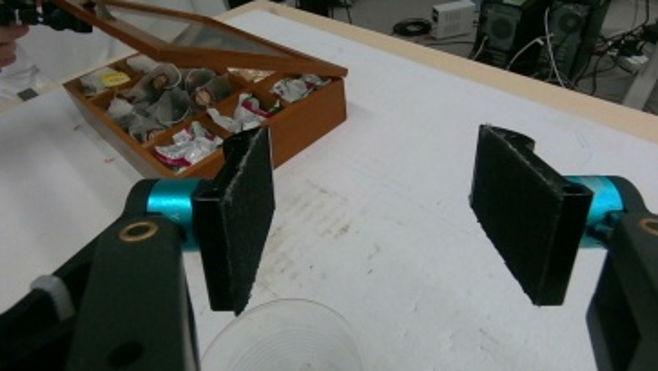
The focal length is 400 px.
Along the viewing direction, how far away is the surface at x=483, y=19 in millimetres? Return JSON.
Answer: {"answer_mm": 1494}
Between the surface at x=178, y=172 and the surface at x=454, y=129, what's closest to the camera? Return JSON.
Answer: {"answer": "surface at x=178, y=172"}
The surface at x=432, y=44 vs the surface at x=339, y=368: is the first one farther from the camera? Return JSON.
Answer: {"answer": true}
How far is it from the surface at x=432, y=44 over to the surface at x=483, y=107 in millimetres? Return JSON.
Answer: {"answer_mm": 1774}
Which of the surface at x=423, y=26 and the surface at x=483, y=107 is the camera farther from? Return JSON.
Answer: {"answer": "surface at x=423, y=26"}
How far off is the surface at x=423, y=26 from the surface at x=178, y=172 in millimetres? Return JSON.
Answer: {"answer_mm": 2116}
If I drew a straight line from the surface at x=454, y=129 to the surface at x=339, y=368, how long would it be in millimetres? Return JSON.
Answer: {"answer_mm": 283}
